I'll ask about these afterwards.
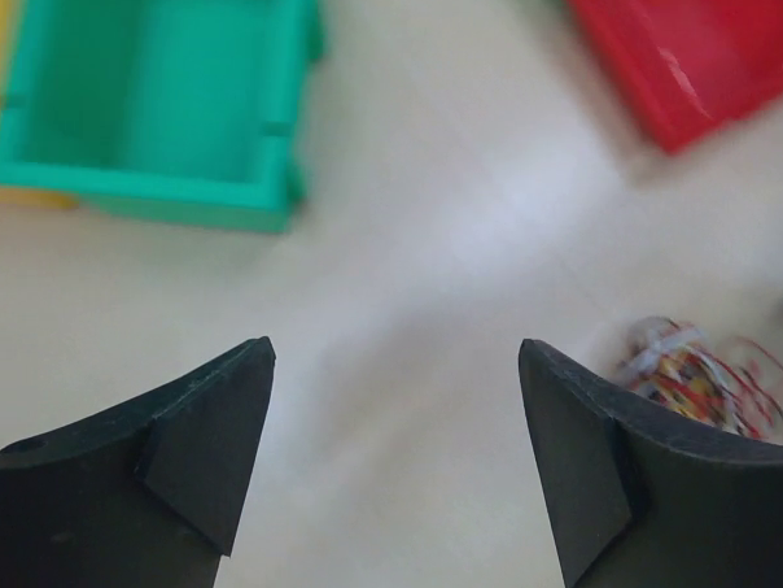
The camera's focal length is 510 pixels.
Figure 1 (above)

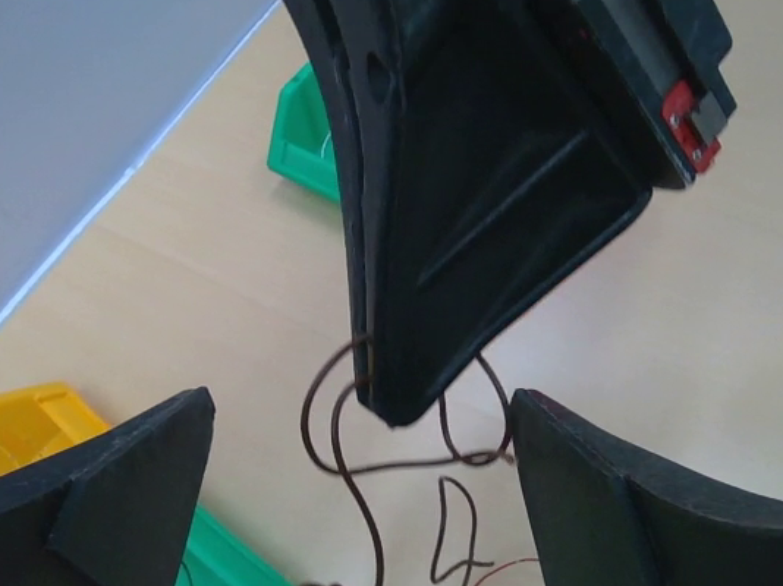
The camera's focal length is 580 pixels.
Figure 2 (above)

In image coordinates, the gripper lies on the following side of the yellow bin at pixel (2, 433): right.
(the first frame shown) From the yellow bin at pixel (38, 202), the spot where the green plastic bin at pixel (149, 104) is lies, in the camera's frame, 0.06 meters right, 0.06 meters up and 0.01 meters forward.
